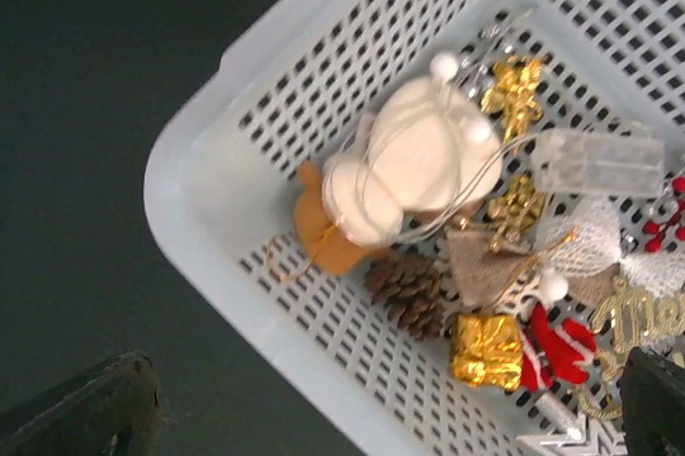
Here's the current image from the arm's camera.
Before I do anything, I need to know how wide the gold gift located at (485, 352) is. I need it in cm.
~3.6 cm
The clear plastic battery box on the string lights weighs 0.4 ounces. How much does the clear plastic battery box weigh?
0.4 ounces
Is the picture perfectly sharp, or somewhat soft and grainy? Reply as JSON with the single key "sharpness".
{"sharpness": "somewhat soft and grainy"}
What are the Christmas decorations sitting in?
A pale plastic basket with holes
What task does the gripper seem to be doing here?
Possibly picking decorations from a basket
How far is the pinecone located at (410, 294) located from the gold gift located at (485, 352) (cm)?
~4.7 cm
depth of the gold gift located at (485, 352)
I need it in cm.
~24.5 cm
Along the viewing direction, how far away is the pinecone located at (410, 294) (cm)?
~25.0 cm
